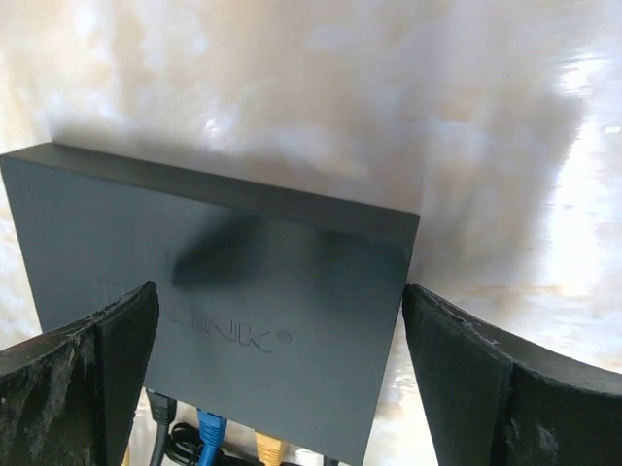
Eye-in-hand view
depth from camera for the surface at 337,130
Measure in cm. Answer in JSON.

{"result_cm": 13.7}

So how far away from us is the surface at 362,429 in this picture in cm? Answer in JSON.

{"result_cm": 15.6}

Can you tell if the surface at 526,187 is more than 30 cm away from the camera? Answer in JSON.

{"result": false}

